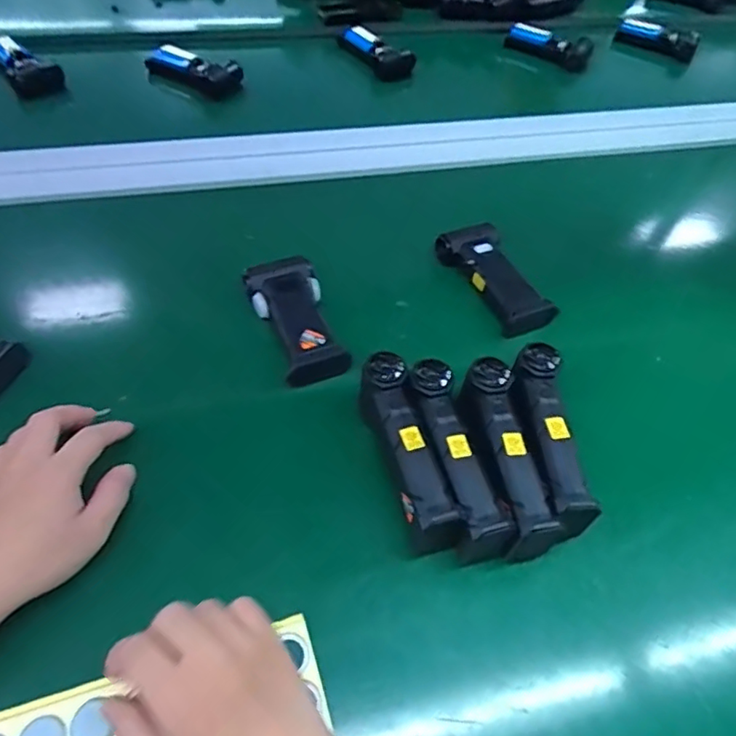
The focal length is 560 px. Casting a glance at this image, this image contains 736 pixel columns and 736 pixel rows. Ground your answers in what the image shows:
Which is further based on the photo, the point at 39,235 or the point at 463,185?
the point at 463,185

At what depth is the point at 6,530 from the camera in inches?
14.63

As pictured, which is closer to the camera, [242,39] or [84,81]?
[84,81]

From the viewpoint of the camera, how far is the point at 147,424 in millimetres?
507

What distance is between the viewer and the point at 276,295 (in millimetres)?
580

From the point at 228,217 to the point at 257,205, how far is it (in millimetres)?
54

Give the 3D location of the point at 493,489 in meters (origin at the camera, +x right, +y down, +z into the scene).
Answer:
(0.093, 0.090, 0.414)

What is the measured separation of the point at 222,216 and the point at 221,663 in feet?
2.124

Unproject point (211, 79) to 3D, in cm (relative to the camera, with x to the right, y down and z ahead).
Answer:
(-23.0, -42.4, 82.3)

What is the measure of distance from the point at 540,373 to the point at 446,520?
15.9 cm

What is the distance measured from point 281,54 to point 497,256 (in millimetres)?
727

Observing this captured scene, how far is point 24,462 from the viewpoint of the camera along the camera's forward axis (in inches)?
15.97

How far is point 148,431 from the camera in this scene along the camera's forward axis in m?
0.502

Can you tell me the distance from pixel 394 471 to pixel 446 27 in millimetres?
986

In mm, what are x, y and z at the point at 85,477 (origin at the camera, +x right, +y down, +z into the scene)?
(-212, 82, 420)

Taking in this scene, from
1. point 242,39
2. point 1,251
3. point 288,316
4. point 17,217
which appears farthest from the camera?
point 242,39

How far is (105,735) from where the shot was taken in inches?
13.91

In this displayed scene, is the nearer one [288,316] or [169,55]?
[288,316]

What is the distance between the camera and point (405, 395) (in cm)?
45.4

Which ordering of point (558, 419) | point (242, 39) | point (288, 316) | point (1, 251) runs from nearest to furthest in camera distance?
1. point (558, 419)
2. point (288, 316)
3. point (1, 251)
4. point (242, 39)

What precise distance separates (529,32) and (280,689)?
42.60 inches

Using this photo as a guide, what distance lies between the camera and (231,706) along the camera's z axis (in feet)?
1.072

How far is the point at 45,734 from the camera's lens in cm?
35.2
